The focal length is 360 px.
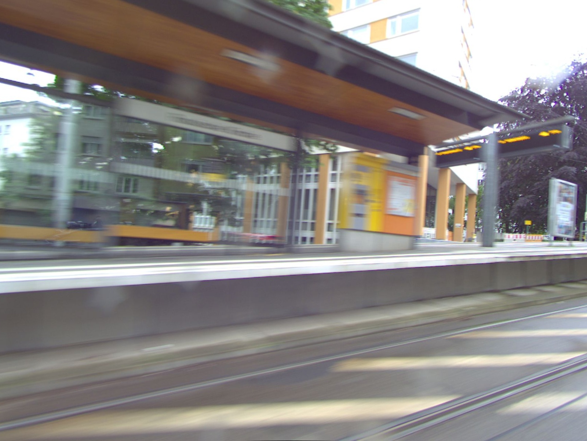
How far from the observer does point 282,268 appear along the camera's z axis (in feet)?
17.4

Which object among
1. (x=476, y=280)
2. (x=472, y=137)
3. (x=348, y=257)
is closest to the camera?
(x=348, y=257)

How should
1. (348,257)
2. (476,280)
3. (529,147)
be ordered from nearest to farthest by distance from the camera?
(348,257), (476,280), (529,147)

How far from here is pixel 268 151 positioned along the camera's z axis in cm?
1753

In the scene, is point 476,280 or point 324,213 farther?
point 324,213

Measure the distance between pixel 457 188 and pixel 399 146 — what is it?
26330mm

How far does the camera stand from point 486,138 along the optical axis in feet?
35.5

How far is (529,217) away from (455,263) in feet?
109

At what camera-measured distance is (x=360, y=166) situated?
783 centimetres

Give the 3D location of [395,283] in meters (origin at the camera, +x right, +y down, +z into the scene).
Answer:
(1.85, 1.09, 6.51)

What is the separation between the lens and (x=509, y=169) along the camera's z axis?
122 feet

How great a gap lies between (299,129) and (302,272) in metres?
3.03

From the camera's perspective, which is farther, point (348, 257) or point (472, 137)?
point (472, 137)

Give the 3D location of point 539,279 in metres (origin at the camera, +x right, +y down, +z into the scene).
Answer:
(5.98, 1.38, 8.78)

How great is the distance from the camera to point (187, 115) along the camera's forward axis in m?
6.31

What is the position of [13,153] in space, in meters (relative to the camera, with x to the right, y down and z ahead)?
(-3.75, -0.87, 4.86)

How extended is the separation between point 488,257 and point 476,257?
46cm

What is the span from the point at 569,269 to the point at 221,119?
994 centimetres

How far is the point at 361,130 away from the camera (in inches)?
309

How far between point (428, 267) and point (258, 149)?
32.4ft

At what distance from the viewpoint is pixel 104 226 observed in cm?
539

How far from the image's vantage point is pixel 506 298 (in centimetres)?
673

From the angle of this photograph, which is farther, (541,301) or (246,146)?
(246,146)
